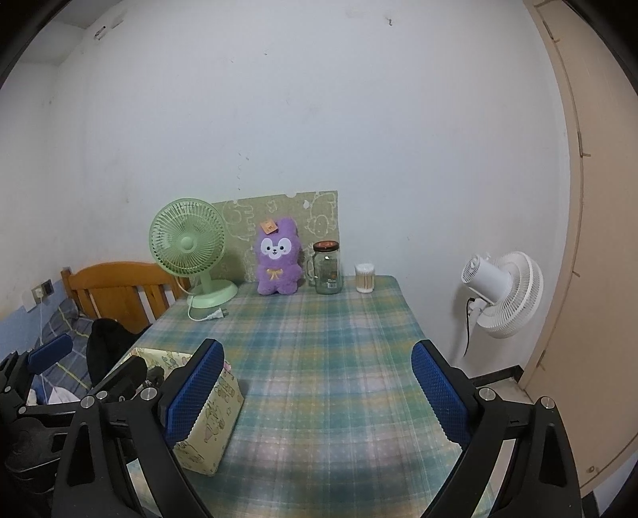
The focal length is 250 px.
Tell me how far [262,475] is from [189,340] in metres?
0.39

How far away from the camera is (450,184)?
686 mm

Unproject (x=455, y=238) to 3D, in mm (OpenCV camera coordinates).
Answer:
(483, -126, 751)

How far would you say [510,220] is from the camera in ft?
2.33

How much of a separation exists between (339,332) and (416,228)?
447 millimetres

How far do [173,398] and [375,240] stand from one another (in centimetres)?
75.6

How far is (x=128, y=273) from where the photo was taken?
81.1cm

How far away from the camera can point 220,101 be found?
603 mm

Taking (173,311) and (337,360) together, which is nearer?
(337,360)

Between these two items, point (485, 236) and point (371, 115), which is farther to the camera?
point (485, 236)

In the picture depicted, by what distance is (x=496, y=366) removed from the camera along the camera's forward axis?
0.98 metres

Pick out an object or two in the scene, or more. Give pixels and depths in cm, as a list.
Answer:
- yellow cartoon-print box (211, 422): 24.8 cm
- purple plush rabbit (277, 257): 70.0 cm
- white fan (503, 295): 59.3 cm

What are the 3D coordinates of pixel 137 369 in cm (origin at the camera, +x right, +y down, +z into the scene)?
(-11.1, 5.9, 11.4)

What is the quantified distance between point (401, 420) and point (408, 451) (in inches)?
2.17

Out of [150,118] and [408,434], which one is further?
[150,118]

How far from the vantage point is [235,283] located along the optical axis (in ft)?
2.74

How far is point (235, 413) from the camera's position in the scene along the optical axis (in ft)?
1.06

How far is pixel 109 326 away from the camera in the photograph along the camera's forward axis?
2.409 ft
